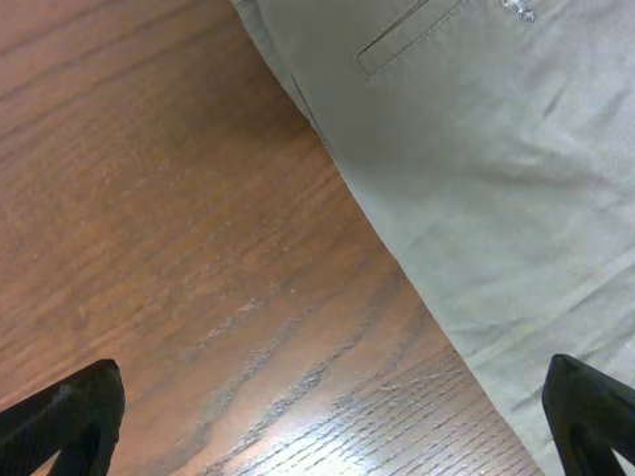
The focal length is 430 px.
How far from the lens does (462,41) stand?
184 mm

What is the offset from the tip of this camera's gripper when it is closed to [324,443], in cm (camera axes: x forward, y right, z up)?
(11.2, 0.1, -6.5)

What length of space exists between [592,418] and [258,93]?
0.187 m

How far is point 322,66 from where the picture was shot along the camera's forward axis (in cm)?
19.4

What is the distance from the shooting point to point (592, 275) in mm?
182

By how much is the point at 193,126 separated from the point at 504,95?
145 millimetres

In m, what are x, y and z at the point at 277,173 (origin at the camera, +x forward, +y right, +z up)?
(0.209, -0.019, 0.031)

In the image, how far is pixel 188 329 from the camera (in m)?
0.212

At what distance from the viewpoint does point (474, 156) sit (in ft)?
0.610

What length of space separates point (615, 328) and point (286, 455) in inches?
6.36

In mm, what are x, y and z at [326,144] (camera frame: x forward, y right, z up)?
(196, 4, 43)

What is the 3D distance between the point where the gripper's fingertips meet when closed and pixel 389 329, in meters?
0.115

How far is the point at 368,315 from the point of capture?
0.676 ft

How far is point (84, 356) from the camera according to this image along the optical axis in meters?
0.216

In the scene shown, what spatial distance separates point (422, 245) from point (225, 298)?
97mm

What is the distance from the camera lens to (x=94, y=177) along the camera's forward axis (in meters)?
0.215

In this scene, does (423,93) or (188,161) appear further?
(188,161)

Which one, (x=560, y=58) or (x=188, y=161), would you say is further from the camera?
(x=188, y=161)

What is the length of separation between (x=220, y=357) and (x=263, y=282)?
43mm

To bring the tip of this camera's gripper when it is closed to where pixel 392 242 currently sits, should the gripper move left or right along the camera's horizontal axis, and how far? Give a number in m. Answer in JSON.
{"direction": "right", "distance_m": 0.031}

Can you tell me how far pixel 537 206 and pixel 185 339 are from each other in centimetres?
17.5

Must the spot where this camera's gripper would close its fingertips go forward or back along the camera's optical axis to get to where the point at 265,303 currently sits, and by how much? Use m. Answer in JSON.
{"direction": "forward", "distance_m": 0.115}

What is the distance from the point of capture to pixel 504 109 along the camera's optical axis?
0.602ft

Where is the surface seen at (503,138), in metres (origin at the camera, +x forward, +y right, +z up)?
(0.184, 0.081, 0.044)

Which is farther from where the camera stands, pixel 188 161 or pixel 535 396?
pixel 188 161
